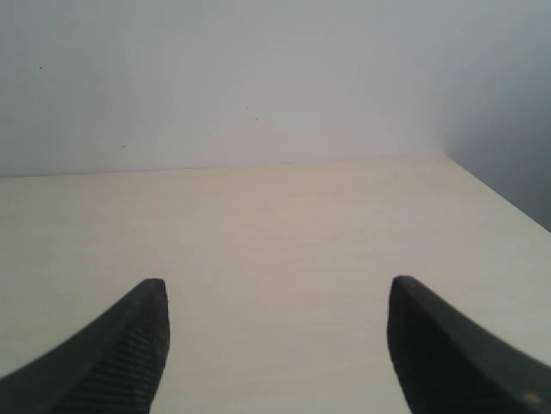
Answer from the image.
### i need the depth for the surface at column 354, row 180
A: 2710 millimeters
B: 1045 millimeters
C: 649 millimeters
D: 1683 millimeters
C

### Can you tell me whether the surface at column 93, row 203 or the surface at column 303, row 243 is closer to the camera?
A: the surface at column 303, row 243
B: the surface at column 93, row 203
A

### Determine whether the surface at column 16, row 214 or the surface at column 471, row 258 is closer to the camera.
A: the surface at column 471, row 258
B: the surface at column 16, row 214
A

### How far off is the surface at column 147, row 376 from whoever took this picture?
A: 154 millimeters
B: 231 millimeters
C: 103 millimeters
C

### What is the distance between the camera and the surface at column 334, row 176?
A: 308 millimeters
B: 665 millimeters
B

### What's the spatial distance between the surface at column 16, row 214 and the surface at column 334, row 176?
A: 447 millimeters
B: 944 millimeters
A

